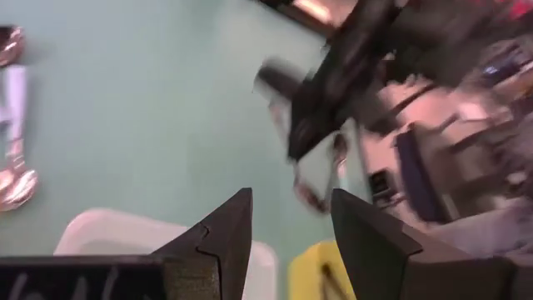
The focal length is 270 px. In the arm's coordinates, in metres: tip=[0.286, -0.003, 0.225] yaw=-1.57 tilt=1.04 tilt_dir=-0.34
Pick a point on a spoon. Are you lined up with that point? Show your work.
Spoon: pixel (17, 192)
Where the gripper would land if lowered vertically: (165, 281)
Offset right in the picture ≈ -0.148 m
Offset up in the picture ≈ 0.061 m
Picture right, in the arm's axes = (cos(yaw), sin(yaw)) = (cos(-1.57), sin(-1.57)) = (0.001, -1.000)
Picture up, in the arm's axes = (-sin(yaw), cos(yaw)) = (1.000, 0.001)
Move = offset right · picture right + offset up · picture up = -0.148 · (0.001, -1.000) + 0.061 · (1.000, 0.001) = (0.061, 0.148) m
Target = tip + move = (0.286, -0.003) + (0.061, 0.148) = (0.347, 0.145) m
Length of the move = √(0.061² + 0.148²) = 0.160 m
Lined up (within 0.02 m)? 0.160 ≥ 0.02, so no
